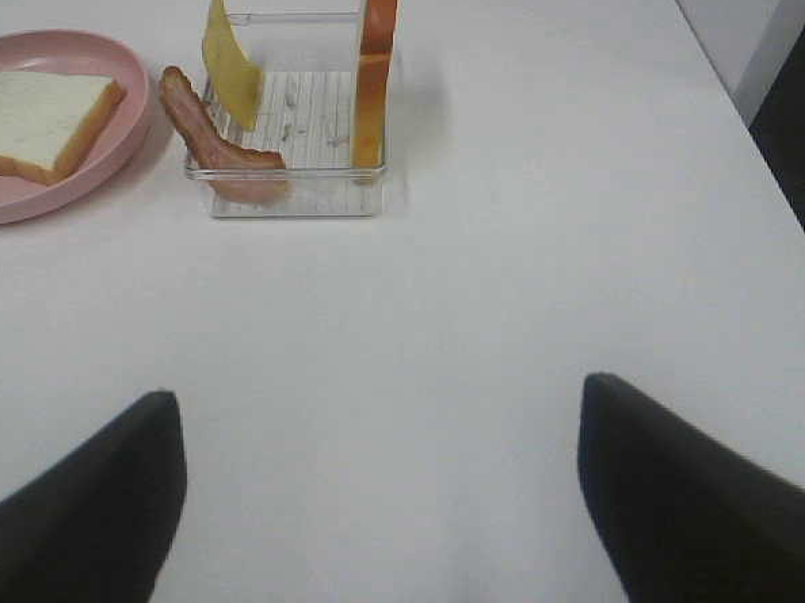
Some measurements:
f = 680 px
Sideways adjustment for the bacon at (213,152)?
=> left 9.8 centimetres
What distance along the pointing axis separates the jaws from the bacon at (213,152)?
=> around 34.6 centimetres
